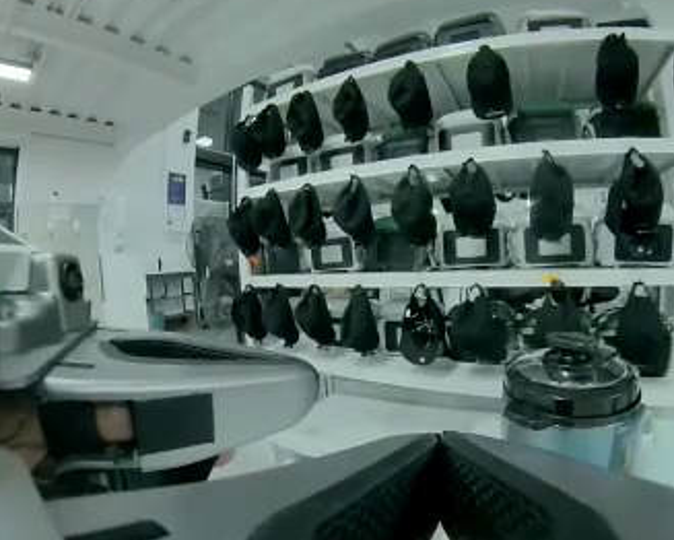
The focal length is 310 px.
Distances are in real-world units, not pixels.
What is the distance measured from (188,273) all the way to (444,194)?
4.243 m

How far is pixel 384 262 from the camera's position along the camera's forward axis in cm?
131.5

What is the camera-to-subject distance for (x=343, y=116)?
1127mm

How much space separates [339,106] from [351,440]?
154.9 cm

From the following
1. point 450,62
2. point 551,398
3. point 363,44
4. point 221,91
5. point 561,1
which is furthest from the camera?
point 221,91

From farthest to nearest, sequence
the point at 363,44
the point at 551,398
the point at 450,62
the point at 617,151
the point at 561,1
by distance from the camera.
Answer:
1. the point at 363,44
2. the point at 561,1
3. the point at 450,62
4. the point at 617,151
5. the point at 551,398

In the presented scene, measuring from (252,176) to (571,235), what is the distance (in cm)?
152.4

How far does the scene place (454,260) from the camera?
1181mm

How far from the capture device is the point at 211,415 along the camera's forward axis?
10.5cm

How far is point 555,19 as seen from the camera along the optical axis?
2.684ft

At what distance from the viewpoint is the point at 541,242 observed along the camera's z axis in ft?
3.162

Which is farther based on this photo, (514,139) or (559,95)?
(559,95)

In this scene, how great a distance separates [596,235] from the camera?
2.880 feet

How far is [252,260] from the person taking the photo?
160.6 centimetres

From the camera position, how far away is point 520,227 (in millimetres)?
1016

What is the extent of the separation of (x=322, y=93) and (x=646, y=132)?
1306 mm

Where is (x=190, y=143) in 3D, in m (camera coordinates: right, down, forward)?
(-2.369, -1.946, 4.839)

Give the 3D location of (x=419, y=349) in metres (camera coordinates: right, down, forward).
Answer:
(0.282, 0.284, 1.056)

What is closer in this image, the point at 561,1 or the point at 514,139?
the point at 514,139

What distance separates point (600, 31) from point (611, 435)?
1.210m

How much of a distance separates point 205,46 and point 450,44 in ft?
7.377

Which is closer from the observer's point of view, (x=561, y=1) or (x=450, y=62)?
(x=450, y=62)

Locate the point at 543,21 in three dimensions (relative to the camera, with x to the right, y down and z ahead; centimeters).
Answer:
(71.7, -100.6, 84.8)
